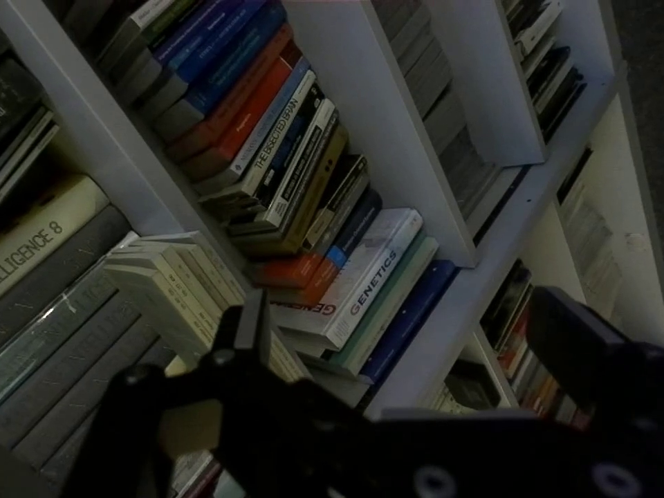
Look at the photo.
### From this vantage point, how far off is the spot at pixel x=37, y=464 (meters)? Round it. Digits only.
0.51

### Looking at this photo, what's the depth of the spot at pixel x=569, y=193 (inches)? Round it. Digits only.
51

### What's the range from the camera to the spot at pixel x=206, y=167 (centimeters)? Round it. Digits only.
68

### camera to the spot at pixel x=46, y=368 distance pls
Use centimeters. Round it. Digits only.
51

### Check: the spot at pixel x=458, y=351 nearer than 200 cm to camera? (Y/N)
Y.

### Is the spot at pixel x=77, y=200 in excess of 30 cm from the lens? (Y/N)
Y.

